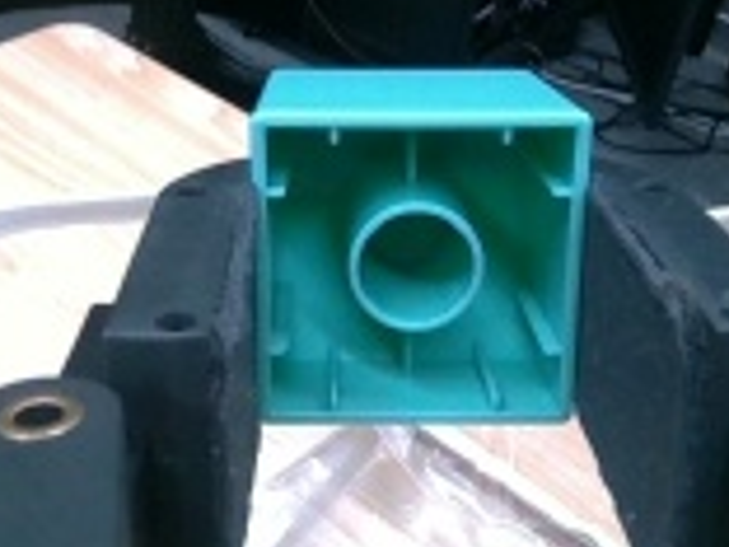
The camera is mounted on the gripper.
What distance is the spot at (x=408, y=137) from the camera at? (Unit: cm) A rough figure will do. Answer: 10 cm
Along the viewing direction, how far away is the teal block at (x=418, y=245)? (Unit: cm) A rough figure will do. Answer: 11 cm
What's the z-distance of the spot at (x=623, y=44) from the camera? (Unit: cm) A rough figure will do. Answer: 195 cm
